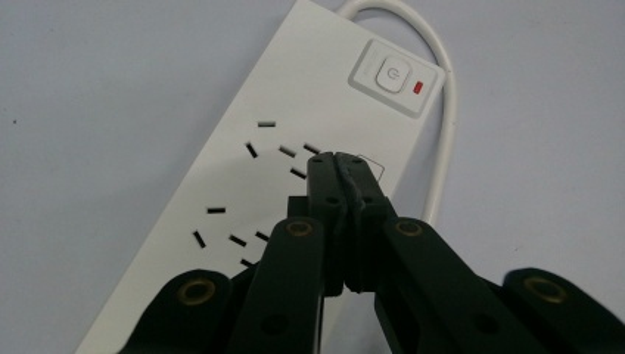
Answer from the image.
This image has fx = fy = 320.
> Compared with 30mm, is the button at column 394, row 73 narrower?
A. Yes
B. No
A
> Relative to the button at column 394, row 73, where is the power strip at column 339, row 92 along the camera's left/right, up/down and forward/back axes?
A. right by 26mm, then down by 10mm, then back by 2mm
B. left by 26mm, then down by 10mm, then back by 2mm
B
